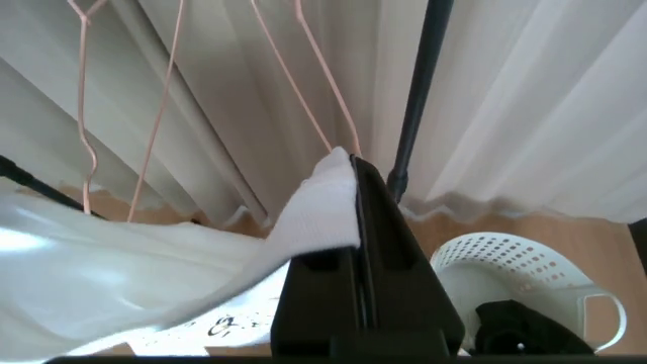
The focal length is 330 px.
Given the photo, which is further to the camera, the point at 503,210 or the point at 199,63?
the point at 503,210

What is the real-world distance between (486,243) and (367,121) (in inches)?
23.77

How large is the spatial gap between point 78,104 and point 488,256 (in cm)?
130.5

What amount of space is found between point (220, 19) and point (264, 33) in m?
0.082

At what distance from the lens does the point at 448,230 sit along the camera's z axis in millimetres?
1352

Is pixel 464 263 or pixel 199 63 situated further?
pixel 464 263

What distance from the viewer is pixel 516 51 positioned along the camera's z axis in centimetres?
58.5

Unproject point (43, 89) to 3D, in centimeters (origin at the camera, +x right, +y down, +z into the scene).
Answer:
(-64.1, -21.5, 75.0)

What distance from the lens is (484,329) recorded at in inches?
39.32

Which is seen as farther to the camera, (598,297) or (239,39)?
(598,297)

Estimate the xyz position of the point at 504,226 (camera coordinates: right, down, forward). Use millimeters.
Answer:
(749, 181, 1339)

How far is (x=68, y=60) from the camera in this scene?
673 mm

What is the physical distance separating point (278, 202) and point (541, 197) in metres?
0.960

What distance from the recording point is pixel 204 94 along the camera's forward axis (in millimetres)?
727

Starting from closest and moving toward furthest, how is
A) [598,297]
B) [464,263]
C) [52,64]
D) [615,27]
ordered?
[615,27] < [52,64] < [598,297] < [464,263]

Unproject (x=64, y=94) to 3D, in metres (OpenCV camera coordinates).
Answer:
(-0.604, -0.207, 0.763)

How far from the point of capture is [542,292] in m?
1.051

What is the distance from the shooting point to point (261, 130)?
2.986 feet

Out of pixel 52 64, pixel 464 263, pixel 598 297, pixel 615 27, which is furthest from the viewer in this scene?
pixel 464 263

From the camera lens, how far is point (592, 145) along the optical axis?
0.840 meters

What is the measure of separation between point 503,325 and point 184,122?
1.057m

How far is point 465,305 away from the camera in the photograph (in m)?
1.185

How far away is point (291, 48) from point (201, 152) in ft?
1.762
